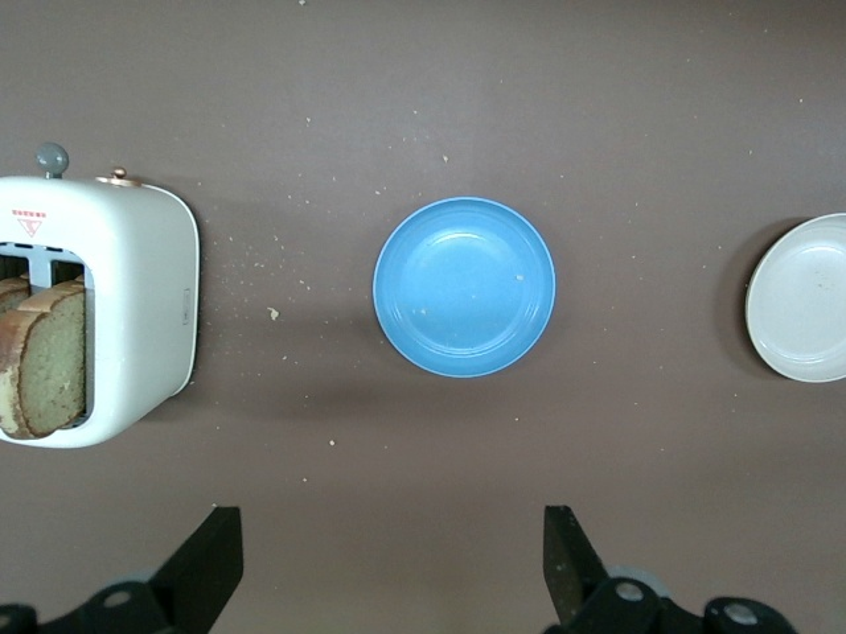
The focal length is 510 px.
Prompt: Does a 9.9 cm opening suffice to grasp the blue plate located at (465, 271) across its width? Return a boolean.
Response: False

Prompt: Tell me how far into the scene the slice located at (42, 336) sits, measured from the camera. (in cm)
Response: 35.8 cm.

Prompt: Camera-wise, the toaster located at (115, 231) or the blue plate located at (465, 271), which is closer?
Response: The toaster.

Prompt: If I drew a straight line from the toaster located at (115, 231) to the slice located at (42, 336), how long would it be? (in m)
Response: 0.094 m.

